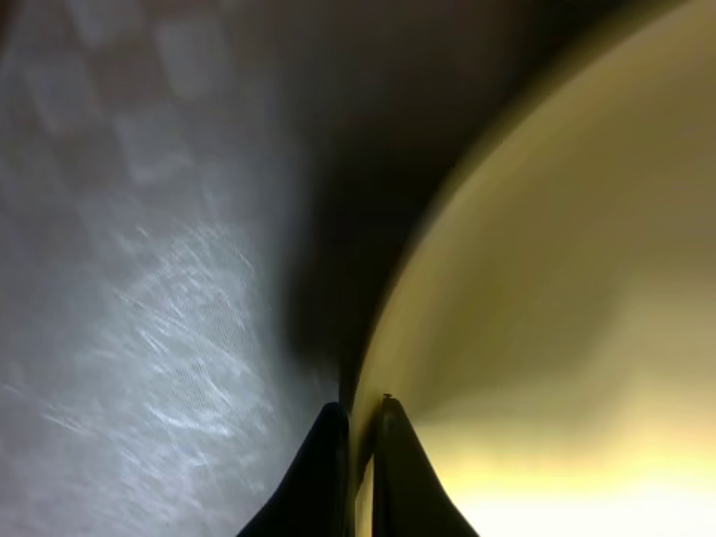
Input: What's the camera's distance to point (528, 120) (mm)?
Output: That's 87 millimeters.
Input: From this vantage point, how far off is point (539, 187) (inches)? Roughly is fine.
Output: Maybe 4 inches.
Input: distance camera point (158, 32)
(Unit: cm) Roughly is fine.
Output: The camera is 8 centimeters from point (158, 32).
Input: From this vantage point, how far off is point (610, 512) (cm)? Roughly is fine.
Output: Estimated at 11 centimeters.
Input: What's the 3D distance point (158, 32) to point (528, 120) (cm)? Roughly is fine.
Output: That's roughly 7 centimeters.
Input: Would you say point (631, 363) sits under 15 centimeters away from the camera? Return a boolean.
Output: True
